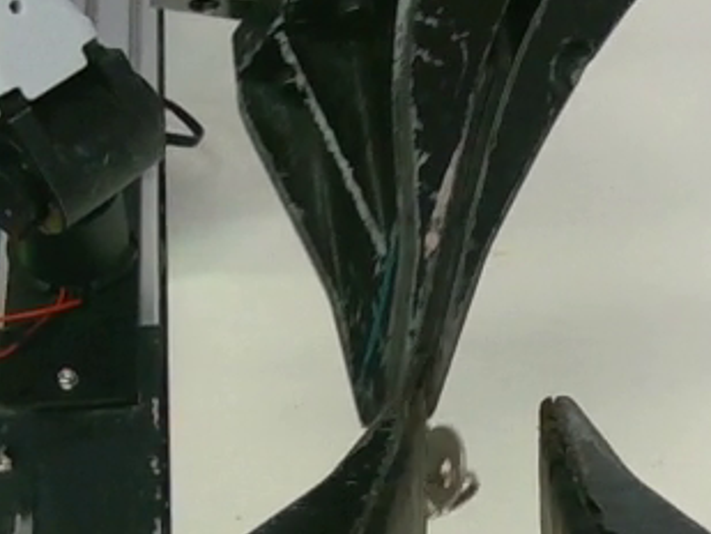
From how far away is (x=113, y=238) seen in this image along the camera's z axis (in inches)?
22.47

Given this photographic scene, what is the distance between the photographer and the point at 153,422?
1.782 ft

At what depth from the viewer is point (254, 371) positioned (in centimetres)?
56.8

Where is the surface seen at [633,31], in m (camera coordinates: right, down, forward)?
(0.221, -0.186, 0.769)

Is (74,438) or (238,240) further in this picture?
(238,240)

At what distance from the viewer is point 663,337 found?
0.598 m

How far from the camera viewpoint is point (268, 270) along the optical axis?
611mm

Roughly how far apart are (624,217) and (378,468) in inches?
22.61

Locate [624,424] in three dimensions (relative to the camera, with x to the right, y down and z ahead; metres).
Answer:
(0.158, 0.092, 0.564)

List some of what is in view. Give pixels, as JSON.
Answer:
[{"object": "key", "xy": [449, 473]}]

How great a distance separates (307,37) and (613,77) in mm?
585

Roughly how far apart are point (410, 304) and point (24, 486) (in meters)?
0.387

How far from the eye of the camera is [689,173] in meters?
0.682

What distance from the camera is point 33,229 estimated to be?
52.1 centimetres

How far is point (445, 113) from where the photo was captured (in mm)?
170

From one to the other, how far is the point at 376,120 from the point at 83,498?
0.378m

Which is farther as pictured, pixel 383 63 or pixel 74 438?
pixel 74 438

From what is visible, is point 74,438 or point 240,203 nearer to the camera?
point 74,438
